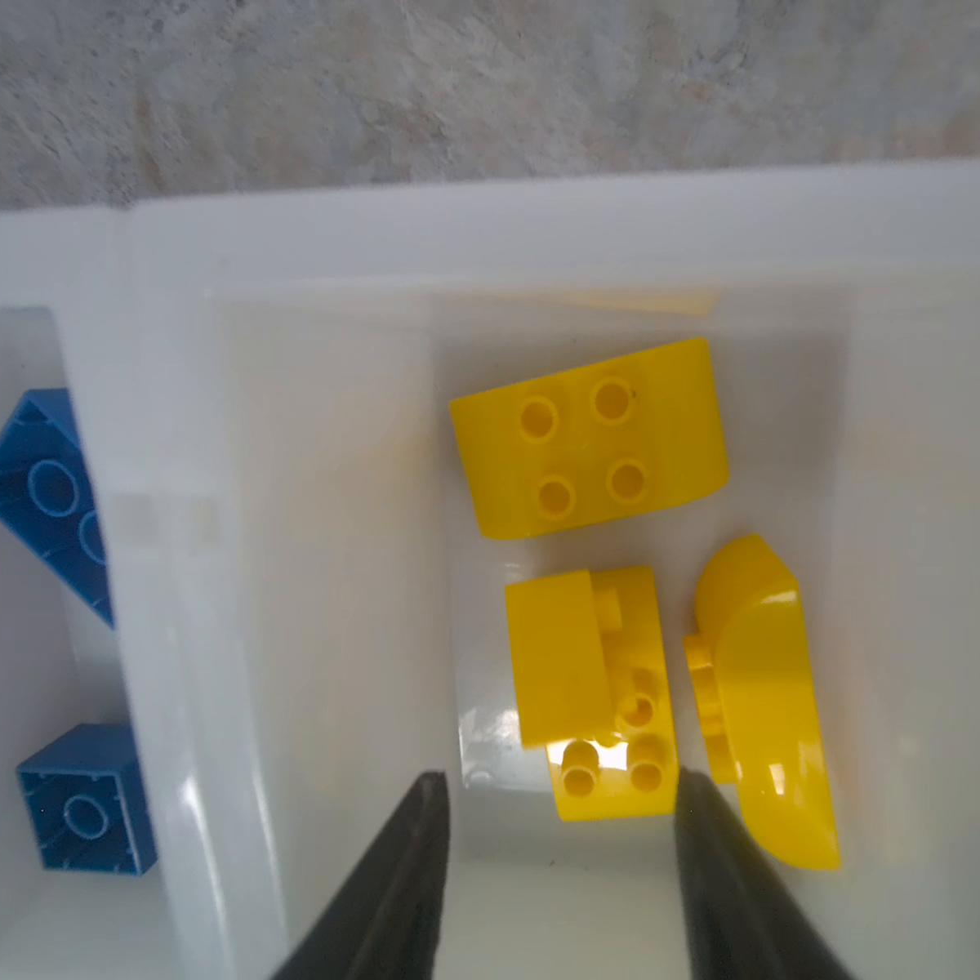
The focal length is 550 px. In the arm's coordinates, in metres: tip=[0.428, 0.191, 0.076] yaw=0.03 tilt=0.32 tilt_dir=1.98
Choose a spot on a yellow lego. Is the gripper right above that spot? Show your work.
Yellow lego: at (589, 665)
Going straight down, the gripper lands at: (578, 689)
Error right in the image ≈ 0.003 m
Error up in the image ≈ 0.006 m
Image right, in the arm's axes = (cos(yaw), sin(yaw)) = (cos(0.03), sin(0.03)) = (1.000, 0.030)
Image up, in the arm's axes = (-sin(yaw), cos(yaw)) = (-0.030, 1.000)
Move = error right · image right + error up · image up = 0.003 · (1.000, 0.030) + 0.006 · (-0.030, 1.000) = (0.003, 0.006) m
Target = tip + move = (0.428, 0.191) + (0.003, 0.006) = (0.431, 0.197) m
Length of the move = √(0.003² + 0.006²) = 0.007 m
Lined up (within 0.02 m)? 0.007 < 0.02, so yes
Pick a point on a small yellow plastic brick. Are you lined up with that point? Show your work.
Small yellow plastic brick: at (594, 443)
Going straight down, the gripper lands at: (578, 689)
Error right in the image ≈ 0.004 m
Error up in the image ≈ 0.055 m
Image right, in the arm's axes = (cos(yaw), sin(yaw)) = (cos(0.03), sin(0.03)) = (1.000, 0.030)
Image up, in the arm's axes = (-sin(yaw), cos(yaw)) = (-0.030, 1.000)
Move = error right · image right + error up · image up = 0.004 · (1.000, 0.030) + 0.055 · (-0.030, 1.000) = (0.002, 0.055) m
Target = tip + move = (0.428, 0.191) + (0.002, 0.055) = (0.430, 0.246) m
Length of the move = √(0.002² + 0.055²) = 0.055 m
Lined up (within 0.02 m)? 0.055 ≥ 0.02, so no
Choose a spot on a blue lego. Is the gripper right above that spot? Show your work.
Blue lego: at (82, 787)
Going straight down, the gripper lands at: (578, 689)
Error right in the image ≈ -0.139 m
Error up in the image ≈ -0.037 m
Image right, in the arm's axes = (cos(yaw), sin(yaw)) = (cos(0.03), sin(0.03)) = (1.000, 0.030)
Image up, in the arm's axes = (-sin(yaw), cos(yaw)) = (-0.030, 1.000)
Move = error right · image right + error up · image up = -0.139 · (1.000, 0.030) + (-0.037) · (-0.030, 1.000) = (-0.138, -0.041) m
Target = tip + move = (0.428, 0.191) + (-0.138, -0.041) = (0.290, 0.150) m
Length of the move = √((-0.138)² + (-0.041)²) = 0.144 m
Lined up (within 0.02 m)? 0.144 ≥ 0.02, so no
